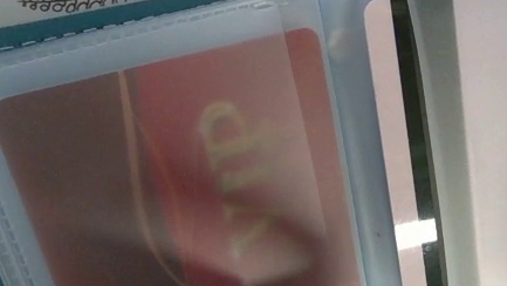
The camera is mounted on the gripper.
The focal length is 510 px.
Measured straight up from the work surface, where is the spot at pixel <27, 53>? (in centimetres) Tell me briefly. It's 0.0 centimetres up.
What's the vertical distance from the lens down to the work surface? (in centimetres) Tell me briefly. The camera is at 9.8 centimetres.
